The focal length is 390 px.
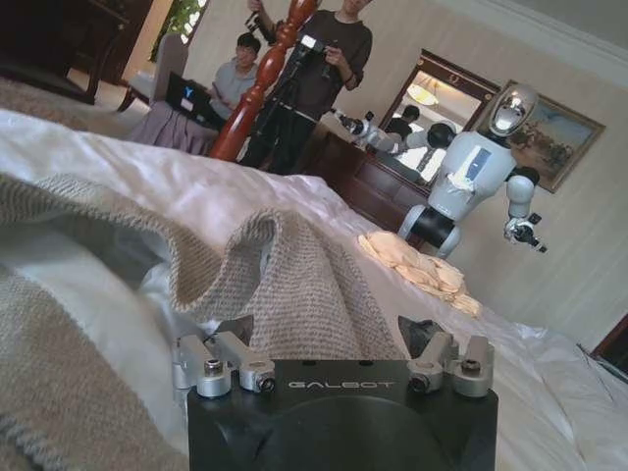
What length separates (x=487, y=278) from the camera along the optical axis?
3306 mm

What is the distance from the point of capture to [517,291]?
10.589 ft

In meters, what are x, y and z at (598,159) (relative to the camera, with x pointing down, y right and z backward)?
(-0.620, 2.261, -2.984)

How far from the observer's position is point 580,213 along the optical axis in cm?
304.5

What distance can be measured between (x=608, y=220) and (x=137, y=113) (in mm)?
4432

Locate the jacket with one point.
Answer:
(284, 286)

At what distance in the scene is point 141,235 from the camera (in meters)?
0.380

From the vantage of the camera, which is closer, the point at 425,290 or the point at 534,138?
the point at 425,290

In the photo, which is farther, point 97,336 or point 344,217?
point 344,217

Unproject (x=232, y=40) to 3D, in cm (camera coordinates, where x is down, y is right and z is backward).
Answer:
(-210.7, -82.3, -406.8)

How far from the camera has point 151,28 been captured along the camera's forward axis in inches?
187.35

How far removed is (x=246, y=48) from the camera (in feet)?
10.509

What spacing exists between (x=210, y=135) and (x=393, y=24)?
2011 mm

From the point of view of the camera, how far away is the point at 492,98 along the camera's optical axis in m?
3.178

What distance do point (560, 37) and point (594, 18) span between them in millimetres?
305

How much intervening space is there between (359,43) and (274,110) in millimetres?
619

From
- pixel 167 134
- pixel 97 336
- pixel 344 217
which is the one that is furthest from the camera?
pixel 167 134

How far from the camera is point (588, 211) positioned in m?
3.026
